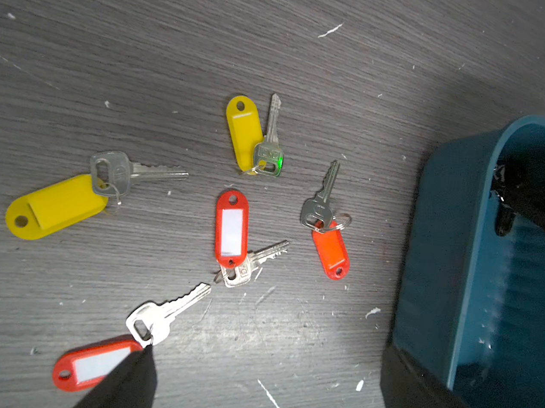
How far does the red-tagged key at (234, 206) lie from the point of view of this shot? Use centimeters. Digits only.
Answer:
19.4
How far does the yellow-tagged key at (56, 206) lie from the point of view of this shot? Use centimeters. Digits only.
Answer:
15.6
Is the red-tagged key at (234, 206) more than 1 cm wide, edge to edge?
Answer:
Yes
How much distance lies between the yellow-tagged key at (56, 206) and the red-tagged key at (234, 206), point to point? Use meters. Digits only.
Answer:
0.101
